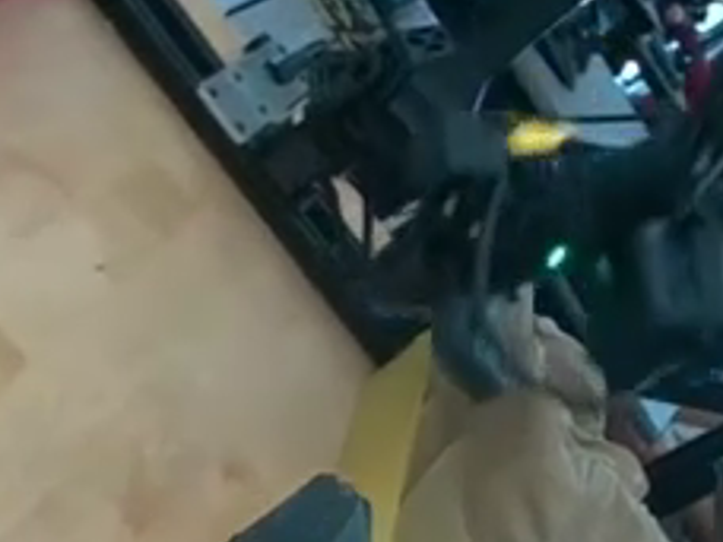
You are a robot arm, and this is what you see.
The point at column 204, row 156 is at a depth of twenty-nine inches.
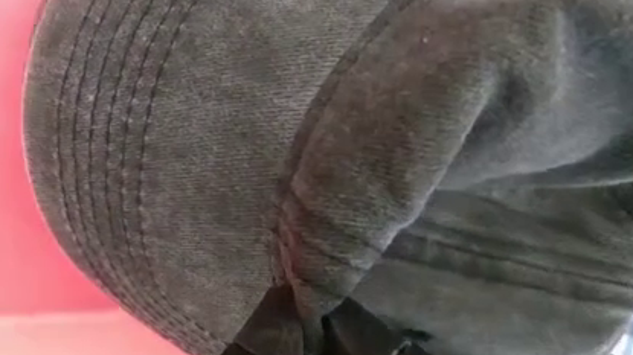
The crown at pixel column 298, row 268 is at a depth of four inches.
